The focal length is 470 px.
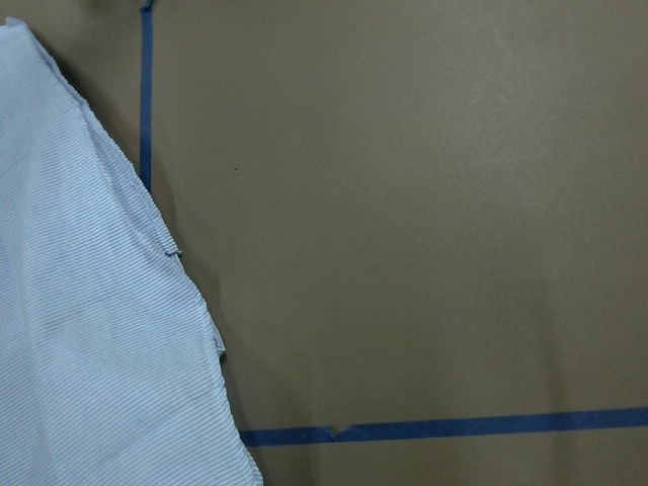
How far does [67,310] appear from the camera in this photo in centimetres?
33.9

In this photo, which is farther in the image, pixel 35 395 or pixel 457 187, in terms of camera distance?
pixel 35 395

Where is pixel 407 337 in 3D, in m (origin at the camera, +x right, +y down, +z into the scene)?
(0.050, 0.059, 0.288)

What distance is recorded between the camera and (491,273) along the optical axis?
0.289 metres

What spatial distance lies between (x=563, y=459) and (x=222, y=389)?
205mm

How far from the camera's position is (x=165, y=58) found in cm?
38.2

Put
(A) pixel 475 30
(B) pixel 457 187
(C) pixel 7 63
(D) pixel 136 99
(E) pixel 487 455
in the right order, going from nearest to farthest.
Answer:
(E) pixel 487 455 → (B) pixel 457 187 → (A) pixel 475 30 → (D) pixel 136 99 → (C) pixel 7 63

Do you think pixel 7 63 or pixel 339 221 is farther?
pixel 7 63

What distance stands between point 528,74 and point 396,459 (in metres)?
0.260

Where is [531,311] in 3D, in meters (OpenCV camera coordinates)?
(0.123, 0.042, 0.279)

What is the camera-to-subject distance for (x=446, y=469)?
26.7 cm

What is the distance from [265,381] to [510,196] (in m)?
0.195

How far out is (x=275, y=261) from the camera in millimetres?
320

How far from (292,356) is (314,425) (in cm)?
4.4

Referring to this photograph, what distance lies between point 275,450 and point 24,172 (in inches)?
11.65

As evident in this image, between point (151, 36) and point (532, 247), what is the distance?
0.339m

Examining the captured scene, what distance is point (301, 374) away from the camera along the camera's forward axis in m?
0.296

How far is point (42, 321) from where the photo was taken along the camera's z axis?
13.52 inches

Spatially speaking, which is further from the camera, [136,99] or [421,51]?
[136,99]

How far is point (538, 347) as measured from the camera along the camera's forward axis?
27.4 cm

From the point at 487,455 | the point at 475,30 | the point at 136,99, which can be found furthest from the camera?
the point at 136,99

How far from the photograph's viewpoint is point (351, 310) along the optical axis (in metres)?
0.300

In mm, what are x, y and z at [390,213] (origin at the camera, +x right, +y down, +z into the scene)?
(43, -19, 311)
